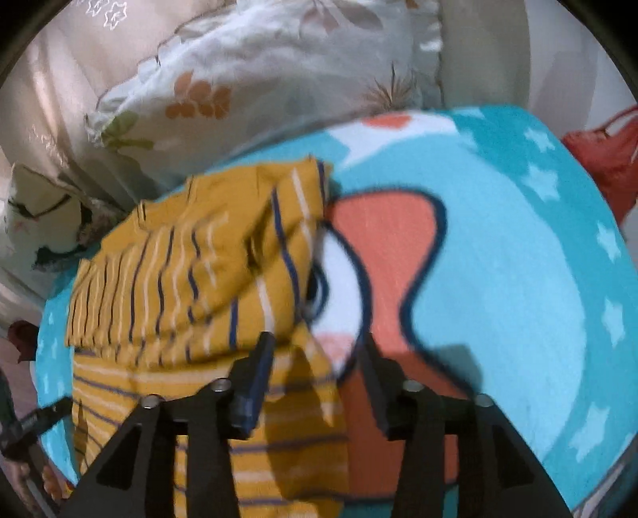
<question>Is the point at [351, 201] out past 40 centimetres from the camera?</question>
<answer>Nope.</answer>
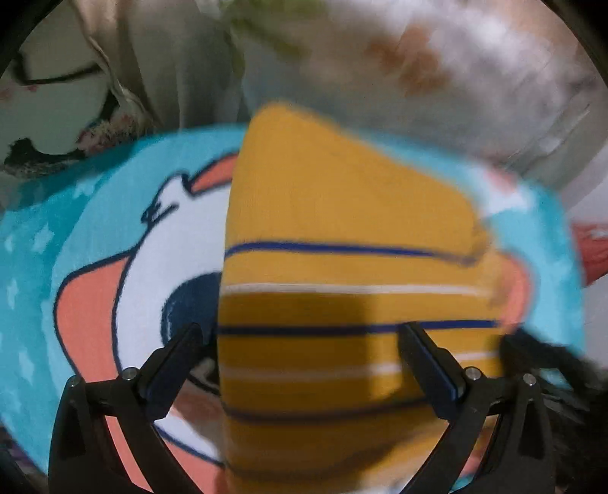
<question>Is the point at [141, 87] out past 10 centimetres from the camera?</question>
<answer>Yep.</answer>
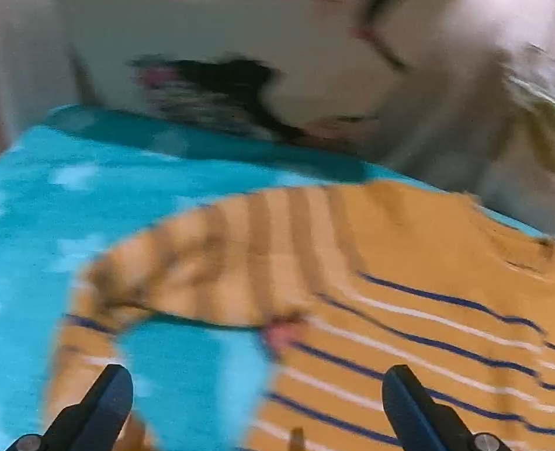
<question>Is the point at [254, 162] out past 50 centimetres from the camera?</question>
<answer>Nope.</answer>
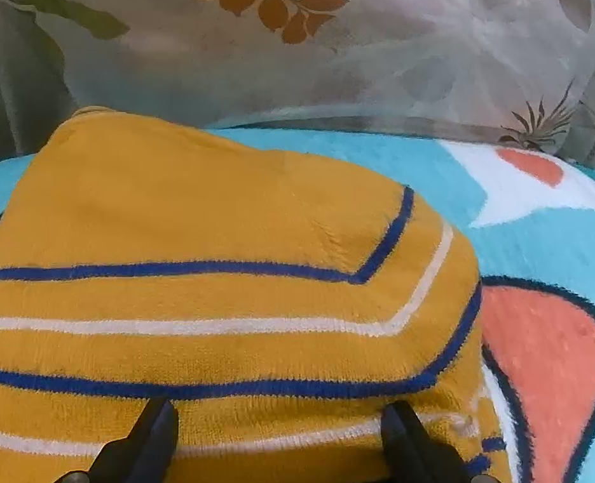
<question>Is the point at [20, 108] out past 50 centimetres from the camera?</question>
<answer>Nope.</answer>
